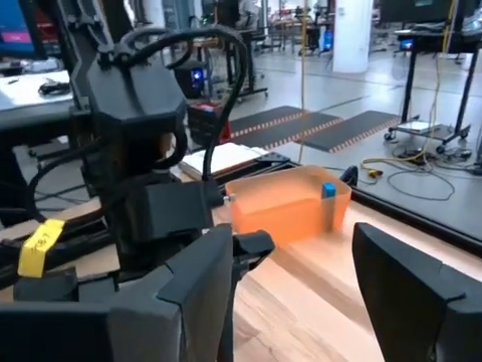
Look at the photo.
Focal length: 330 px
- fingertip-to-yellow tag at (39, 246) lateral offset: left 14.2 centimeters
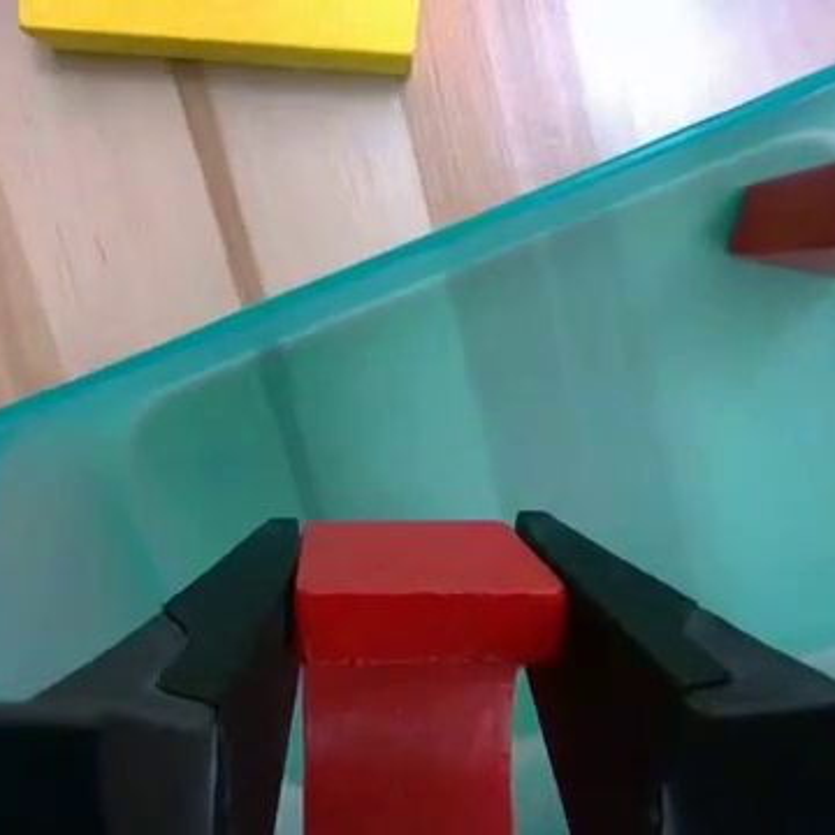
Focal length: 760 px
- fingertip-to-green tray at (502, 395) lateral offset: right 2.6 centimeters
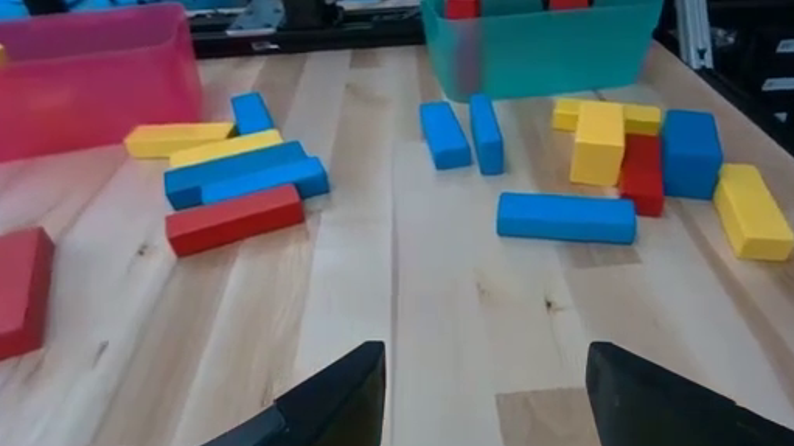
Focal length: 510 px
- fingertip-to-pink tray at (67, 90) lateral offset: left 28.0 centimeters
